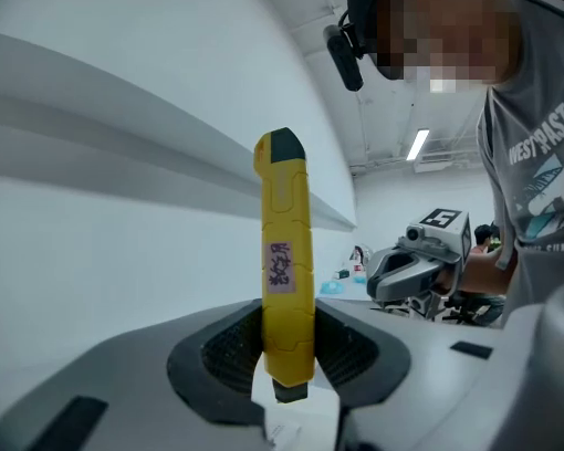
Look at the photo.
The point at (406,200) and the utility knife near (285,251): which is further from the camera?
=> the point at (406,200)
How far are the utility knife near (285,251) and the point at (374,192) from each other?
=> about 472.7 cm
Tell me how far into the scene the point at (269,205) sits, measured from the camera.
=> about 11.0 cm
